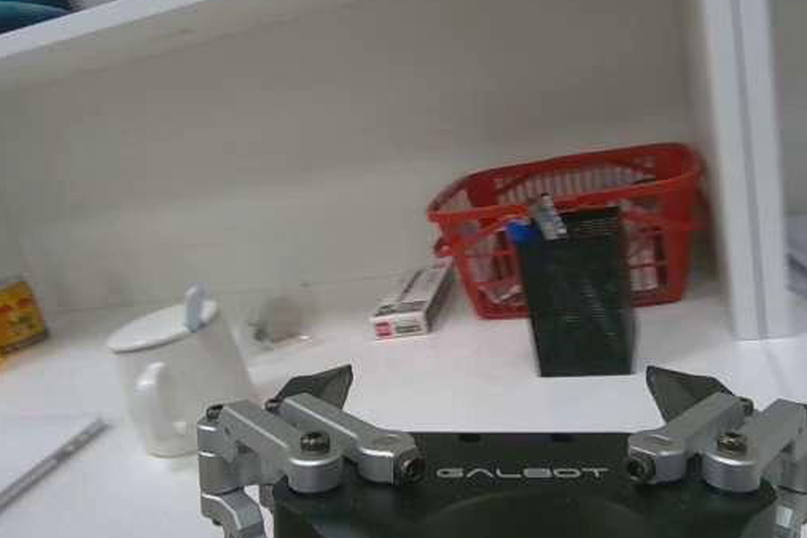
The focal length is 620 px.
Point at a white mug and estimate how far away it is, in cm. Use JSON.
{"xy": [183, 382], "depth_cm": 45.0}
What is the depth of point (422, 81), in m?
0.685
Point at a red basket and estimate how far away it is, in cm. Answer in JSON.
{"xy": [656, 249], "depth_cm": 52.2}
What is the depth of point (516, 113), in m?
0.671
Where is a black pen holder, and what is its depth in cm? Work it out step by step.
Position in the image: (581, 311)
Opposite edges: (567, 212), (584, 375)
Size in pixels = sqrt((584 - 567)**2 + (375 - 212)**2) = 164 px
True size ~ 12.7 cm
Depth = focal length * true size / size in pixels = 620 * 12.7 / 164 = 48.0 cm
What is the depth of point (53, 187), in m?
0.864
